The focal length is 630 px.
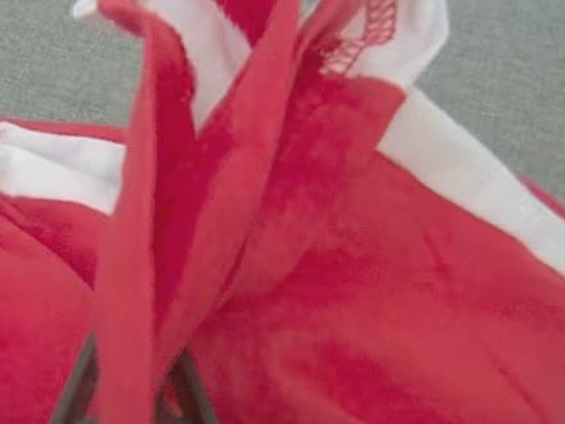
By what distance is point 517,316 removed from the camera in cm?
17.0

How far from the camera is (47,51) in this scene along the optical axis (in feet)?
0.730

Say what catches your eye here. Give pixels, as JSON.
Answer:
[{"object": "pinched red cloth", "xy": [155, 235]}]

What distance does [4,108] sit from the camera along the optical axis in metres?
0.207

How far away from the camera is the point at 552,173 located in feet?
0.694

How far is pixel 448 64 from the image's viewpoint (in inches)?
9.25

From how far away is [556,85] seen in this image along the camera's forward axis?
23.4cm

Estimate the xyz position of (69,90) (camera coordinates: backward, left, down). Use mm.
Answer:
(-214, 73, -42)

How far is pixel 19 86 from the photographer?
0.212m

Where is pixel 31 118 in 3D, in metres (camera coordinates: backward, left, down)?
(-0.205, 0.084, -0.032)

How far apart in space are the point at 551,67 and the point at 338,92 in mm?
121

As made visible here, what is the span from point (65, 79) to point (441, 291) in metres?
0.142

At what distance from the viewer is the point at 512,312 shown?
0.560 feet
